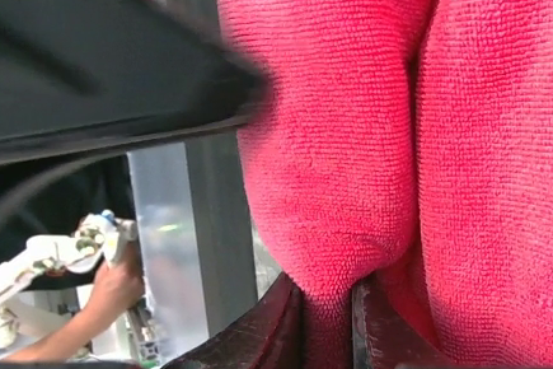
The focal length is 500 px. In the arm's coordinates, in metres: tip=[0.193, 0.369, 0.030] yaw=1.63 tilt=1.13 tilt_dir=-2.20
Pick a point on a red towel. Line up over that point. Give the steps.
Red towel: pixel (510, 103)
Going straight down, the gripper lands at: (375, 264)
Offset right in the image ~ 0.047 m
Offset up in the image ~ 0.051 m
Image right, in the arm's axes = (cos(yaw), sin(yaw)) = (cos(1.63), sin(1.63)) = (-0.059, 0.998)
Image up, in the arm's axes = (-sin(yaw), cos(yaw)) = (-0.998, -0.059)
Move = offset right * image right + offset up * image up = 0.047 * (-0.059, 0.998) + 0.051 * (-0.998, -0.059) = (-0.054, 0.044) m
Goal = tip + move = (0.193, 0.369) + (-0.054, 0.044) = (0.139, 0.413) m
Distance to move = sqrt((-0.054)**2 + 0.044**2) = 0.070 m
Lined up already (within 0.02 m)? 0.070 >= 0.02, so no
